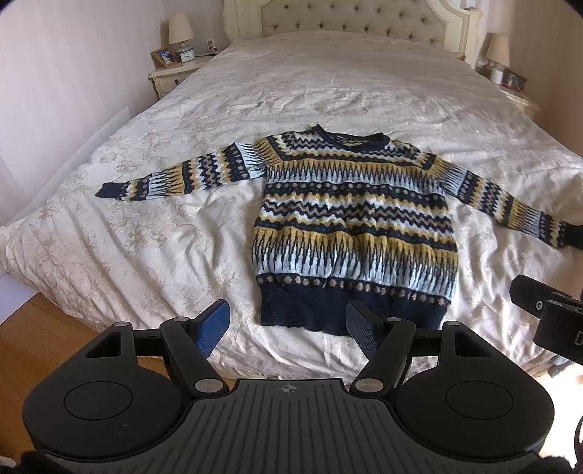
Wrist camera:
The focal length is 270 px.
Question: How far away from the viewer does the knitted sweater at (355, 222) sit in millimetres?
Answer: 468 mm

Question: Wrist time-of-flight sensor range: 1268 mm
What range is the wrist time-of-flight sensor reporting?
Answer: The wrist time-of-flight sensor is reporting 1268 mm.

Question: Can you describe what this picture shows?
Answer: A patterned knitted sweater is spread out with its sleeves stretched wide on a bed with a pale cover, with a bedside table and lamp on each side and a black gripper in the foreground.

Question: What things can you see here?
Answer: I can see a bed with a tufted headboard, a patterned sweater, two bedside tables, lamps, picture frames, a wooden floor and a black gripper.

